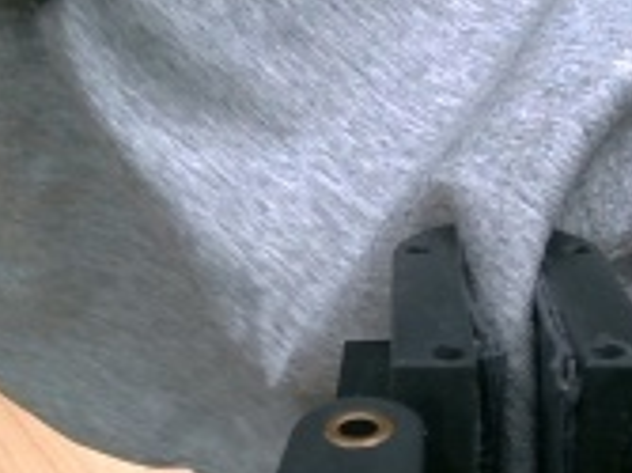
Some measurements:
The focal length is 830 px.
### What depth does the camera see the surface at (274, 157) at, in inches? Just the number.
6.9

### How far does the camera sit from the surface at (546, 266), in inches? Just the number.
3.9

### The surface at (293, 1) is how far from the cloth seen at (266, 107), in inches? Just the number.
1.0

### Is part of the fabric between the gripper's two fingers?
Yes, a fold of the fabric is between the two fingers.

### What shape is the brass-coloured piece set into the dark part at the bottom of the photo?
It is a round ring with a hole in the middle.

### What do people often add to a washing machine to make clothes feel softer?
Fabric softener

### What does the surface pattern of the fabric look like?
Heathered grey with fine streaks

